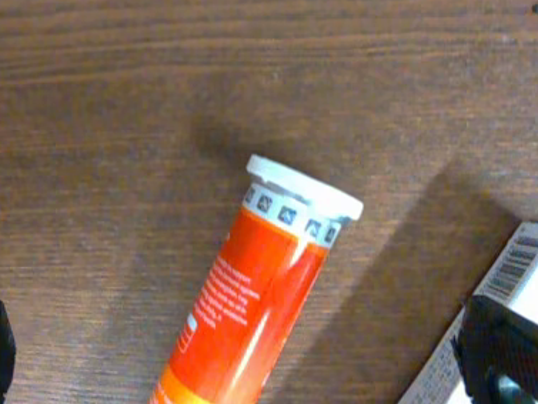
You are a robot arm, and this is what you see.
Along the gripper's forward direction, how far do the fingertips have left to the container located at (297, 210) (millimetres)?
Estimated 33 mm.
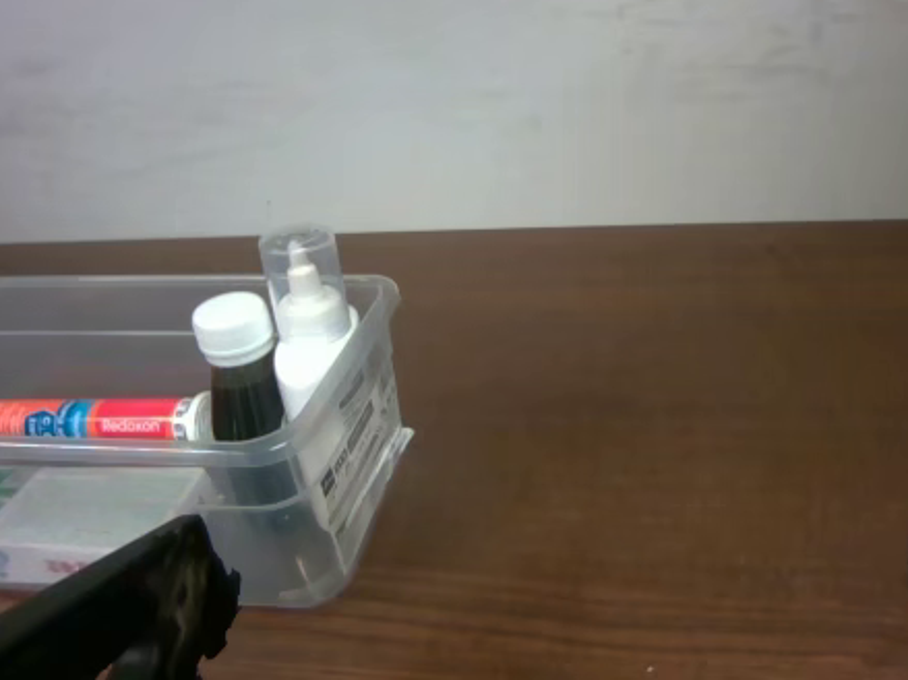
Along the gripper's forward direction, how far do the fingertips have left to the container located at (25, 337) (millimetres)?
Estimated 269 mm.
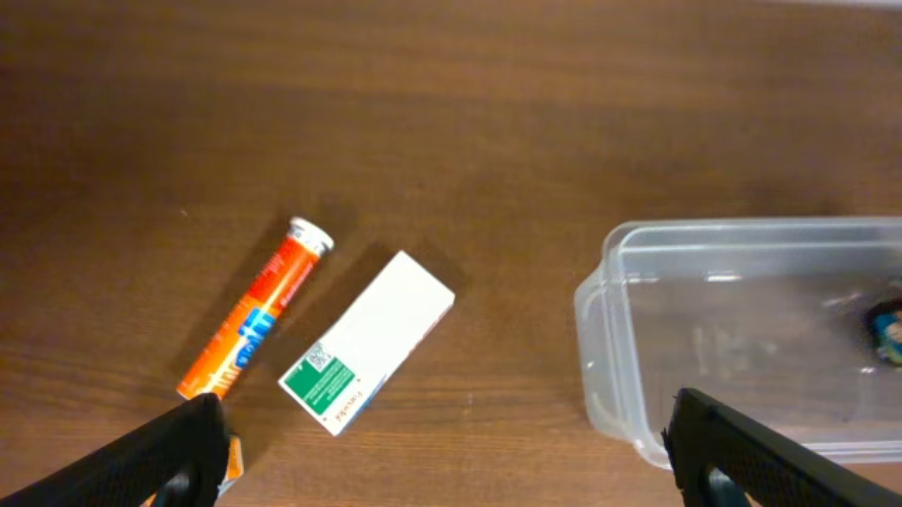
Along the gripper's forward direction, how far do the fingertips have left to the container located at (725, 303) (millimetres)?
Estimated 233 mm.
